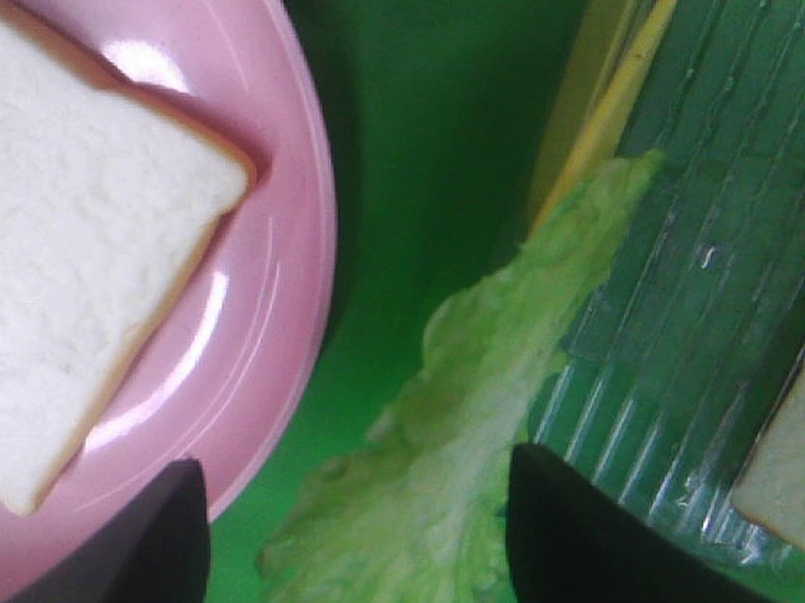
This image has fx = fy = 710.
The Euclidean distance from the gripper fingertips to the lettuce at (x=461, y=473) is 35 mm.
